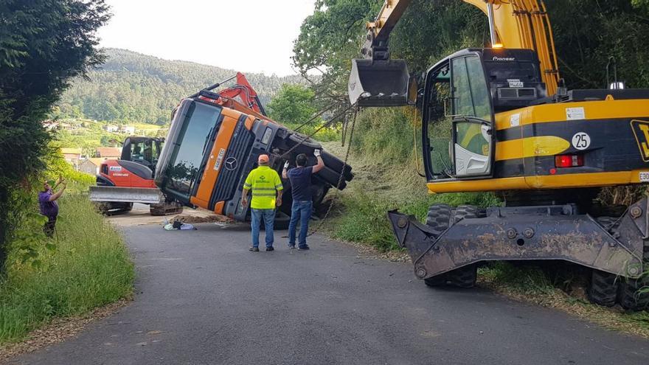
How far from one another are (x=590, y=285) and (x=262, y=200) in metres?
6.10

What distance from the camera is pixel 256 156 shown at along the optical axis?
13711mm

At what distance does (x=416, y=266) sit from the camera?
719cm

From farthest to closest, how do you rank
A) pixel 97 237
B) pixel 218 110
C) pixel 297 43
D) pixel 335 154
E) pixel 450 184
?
1. pixel 297 43
2. pixel 335 154
3. pixel 218 110
4. pixel 97 237
5. pixel 450 184

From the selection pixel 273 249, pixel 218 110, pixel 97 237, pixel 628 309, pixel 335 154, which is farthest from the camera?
pixel 335 154

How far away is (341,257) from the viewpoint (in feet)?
33.0

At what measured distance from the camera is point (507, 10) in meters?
7.75

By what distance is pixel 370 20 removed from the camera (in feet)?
59.9

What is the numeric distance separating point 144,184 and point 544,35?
54.7 ft

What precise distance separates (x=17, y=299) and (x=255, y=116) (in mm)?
9448

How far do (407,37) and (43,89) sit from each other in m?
10.4

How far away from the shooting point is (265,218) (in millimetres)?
11117

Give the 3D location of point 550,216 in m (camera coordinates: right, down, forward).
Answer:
(2.36, 0.35, 6.48)

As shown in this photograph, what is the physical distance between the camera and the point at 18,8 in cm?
633

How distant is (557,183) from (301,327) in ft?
9.55

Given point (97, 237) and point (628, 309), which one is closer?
point (628, 309)

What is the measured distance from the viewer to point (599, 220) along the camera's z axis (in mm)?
6109

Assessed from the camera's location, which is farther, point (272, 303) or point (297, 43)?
point (297, 43)

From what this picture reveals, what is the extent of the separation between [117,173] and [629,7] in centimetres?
1695

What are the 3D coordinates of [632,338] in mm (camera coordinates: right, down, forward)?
(2617, 1329, 5273)

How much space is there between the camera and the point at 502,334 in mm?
5438

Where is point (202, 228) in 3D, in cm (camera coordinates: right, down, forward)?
(-301, 114, 1529)

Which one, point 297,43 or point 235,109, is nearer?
point 235,109
